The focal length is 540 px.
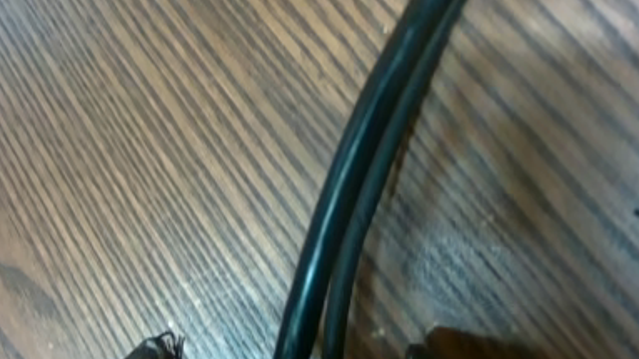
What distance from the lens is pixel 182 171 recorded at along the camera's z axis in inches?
5.07

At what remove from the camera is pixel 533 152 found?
100 mm

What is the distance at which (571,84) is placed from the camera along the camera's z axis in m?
0.10

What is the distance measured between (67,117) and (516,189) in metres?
0.11

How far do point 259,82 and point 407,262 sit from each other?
2.01 inches

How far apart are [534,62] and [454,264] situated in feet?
0.13

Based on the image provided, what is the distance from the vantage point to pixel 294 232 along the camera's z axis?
0.385 ft

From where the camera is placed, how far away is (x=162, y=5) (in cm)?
13.2

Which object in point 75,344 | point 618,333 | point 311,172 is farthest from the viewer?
point 75,344

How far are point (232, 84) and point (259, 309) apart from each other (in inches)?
2.02

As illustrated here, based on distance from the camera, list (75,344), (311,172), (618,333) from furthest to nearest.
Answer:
(75,344)
(311,172)
(618,333)

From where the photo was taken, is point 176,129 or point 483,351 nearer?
point 483,351

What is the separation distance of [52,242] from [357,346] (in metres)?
0.09

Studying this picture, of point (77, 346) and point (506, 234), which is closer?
point (506, 234)

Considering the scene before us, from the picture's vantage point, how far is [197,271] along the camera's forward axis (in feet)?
0.41

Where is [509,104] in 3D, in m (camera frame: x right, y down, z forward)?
(0.035, -0.014, 0.102)

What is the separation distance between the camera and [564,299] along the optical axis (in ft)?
0.32

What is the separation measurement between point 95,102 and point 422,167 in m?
0.09

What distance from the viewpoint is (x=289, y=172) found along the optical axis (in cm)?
11.8

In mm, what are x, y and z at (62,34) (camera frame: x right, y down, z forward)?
(-71, -40, 145)

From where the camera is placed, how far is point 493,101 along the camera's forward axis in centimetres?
10.3

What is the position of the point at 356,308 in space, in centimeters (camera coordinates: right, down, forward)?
(0.7, 2.6, 11.2)

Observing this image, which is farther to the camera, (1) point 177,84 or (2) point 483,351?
(1) point 177,84
